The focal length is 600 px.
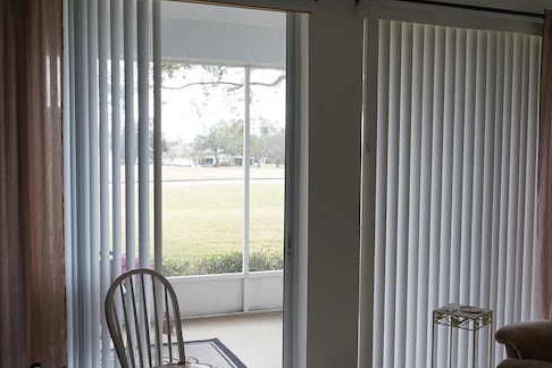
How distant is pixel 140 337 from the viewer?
8.96ft

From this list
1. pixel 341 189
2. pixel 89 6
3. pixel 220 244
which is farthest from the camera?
pixel 220 244

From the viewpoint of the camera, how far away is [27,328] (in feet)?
8.70

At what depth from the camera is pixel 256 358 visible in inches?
152

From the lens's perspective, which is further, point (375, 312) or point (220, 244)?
point (220, 244)

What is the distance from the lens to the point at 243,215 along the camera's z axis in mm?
4275

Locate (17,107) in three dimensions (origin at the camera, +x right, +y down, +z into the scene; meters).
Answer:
(-1.15, -0.34, 2.64)

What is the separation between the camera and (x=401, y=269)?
11.6 ft

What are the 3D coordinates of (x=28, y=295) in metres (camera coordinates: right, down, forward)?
(-1.11, 0.50, 2.65)

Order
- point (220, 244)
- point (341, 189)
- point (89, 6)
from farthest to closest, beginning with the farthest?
point (220, 244) > point (341, 189) > point (89, 6)

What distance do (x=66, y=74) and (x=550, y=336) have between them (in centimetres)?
267

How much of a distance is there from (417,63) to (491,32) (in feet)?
1.84

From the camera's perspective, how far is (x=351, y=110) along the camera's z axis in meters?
3.36

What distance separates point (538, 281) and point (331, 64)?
1.94 metres

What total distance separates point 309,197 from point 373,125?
0.56 meters

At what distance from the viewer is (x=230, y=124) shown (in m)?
4.09

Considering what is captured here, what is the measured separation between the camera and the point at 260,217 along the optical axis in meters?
4.12

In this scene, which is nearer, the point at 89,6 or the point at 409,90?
the point at 89,6

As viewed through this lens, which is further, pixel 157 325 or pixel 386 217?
pixel 386 217

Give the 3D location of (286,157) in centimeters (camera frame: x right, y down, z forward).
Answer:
(6, -15, 341)

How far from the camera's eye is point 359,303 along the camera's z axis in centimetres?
347

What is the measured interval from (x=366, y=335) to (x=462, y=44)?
1823mm

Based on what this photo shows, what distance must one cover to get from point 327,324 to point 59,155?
171cm
